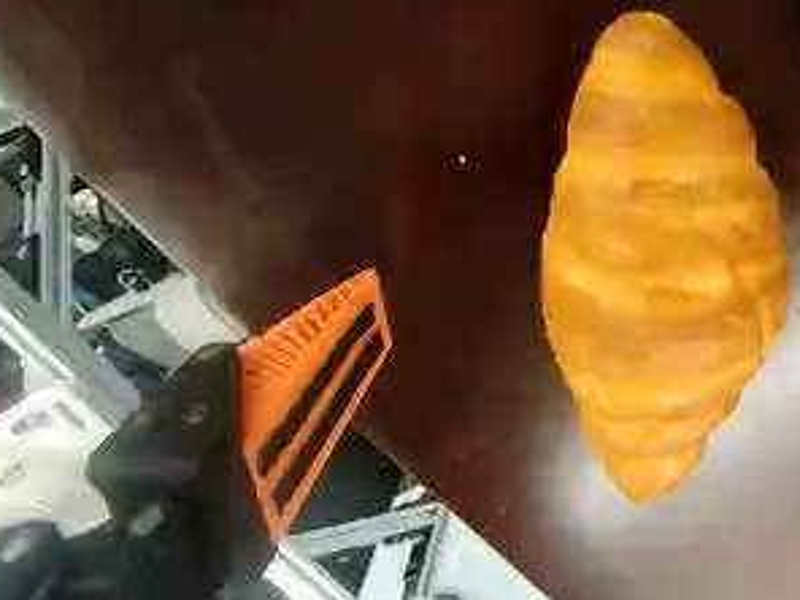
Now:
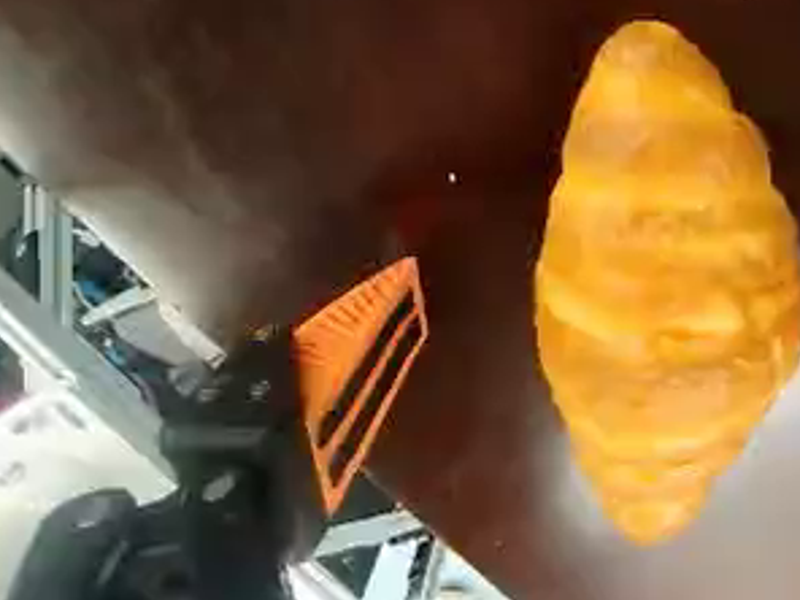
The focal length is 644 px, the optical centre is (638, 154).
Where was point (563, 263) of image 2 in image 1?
[568, 231]
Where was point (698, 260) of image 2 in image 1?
[691, 227]
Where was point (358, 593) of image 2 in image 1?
[354, 591]
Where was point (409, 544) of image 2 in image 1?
[404, 544]
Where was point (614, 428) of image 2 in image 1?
[615, 384]
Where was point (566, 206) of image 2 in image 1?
[569, 180]
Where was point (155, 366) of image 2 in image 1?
[148, 368]
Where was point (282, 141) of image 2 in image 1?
[303, 128]
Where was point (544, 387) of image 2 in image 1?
[547, 352]
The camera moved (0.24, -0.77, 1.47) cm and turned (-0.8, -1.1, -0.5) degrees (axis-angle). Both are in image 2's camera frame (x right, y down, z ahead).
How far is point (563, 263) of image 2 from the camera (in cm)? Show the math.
Same point in image 1: (568, 231)
Lens distortion: small
Corrected for the turn = (568, 231) rotated by (0.8, 1.1, 0.5) degrees = (580, 221)
Disparity in y = 221 − 263 = -42 px
Pixels from centre = 221 − 154 = 67 px
Depth = (focal length × move down − pixels from centre × move ahead) / disparity = (644 × (-0.77) − 67 × 1.47) / (-42) = (-495.88 − 98.49) / (-42) = -594.37 / (-42) = 14.2 cm
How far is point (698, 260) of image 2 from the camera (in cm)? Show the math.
Same point in image 1: (691, 227)
Lens distortion: small
Corrected for the turn = (691, 227) rotated by (0.8, 1.1, 0.5) degrees = (703, 219)
Disparity in y = 219 − 260 = -41 px
Pixels from centre = 219 − 154 = 65 px
Depth = (focal length × move down − pixels from centre × move ahead) / disparity = (644 × (-0.77) − 65 × 1.47) / (-41) = (-495.88 − 95.55) / (-41) = -591.43 / (-41) = 14.4 cm
